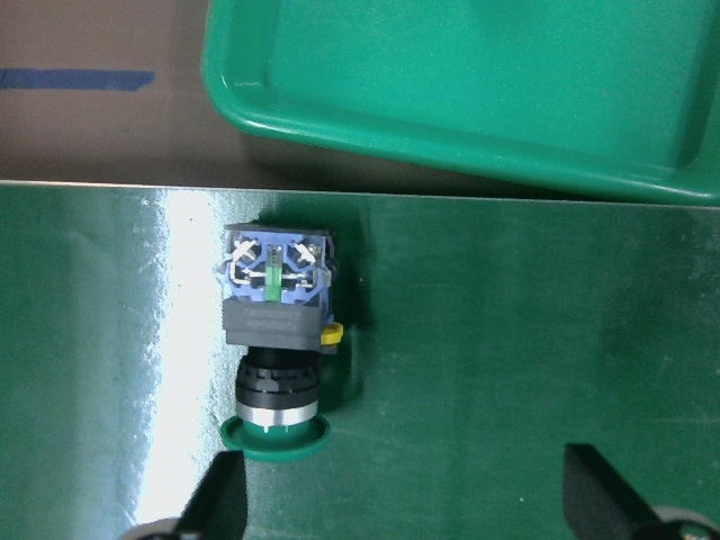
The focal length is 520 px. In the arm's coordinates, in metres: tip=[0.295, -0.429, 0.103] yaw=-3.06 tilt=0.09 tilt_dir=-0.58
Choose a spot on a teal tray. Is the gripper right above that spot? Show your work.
Teal tray: at (588, 98)
Going straight down, the gripper lands at: (401, 418)
Offset right in the image ≈ 0.090 m
Offset up in the image ≈ 0.131 m
Image right, in the arm's axes = (cos(yaw), sin(yaw)) = (cos(-3.06), sin(-3.06)) = (-0.997, -0.082)
Image up, in the arm's axes = (-sin(yaw), cos(yaw)) = (0.082, -0.997)
Move = offset right * image right + offset up * image up = 0.090 * (-0.997, -0.082) + 0.131 * (0.082, -0.997) = (-0.079, -0.138) m
New position = tip + move = (0.295, -0.429) + (-0.079, -0.138) = (0.216, -0.567) m
Length of the move = sqrt((-0.079)^2 + (-0.138)^2) = 0.159 m
Lined up (within 0.02 m)? 0.159 >= 0.02, so no
